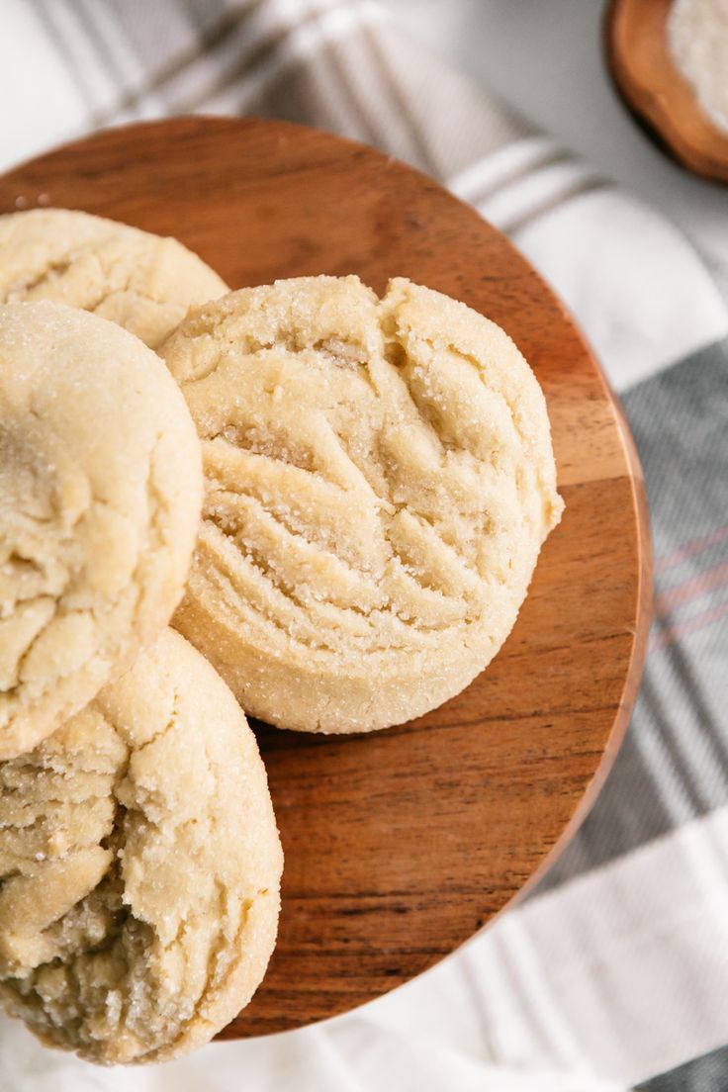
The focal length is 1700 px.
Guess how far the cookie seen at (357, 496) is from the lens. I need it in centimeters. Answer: About 29.2 centimeters
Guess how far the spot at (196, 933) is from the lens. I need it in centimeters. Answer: About 28.7 centimeters
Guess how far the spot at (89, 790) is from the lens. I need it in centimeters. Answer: About 28.8 centimeters
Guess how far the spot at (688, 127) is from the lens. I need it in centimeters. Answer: About 38.4 centimeters
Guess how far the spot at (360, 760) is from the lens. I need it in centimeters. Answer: About 32.5 centimeters
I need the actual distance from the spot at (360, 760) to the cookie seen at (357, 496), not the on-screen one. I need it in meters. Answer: About 0.060 meters
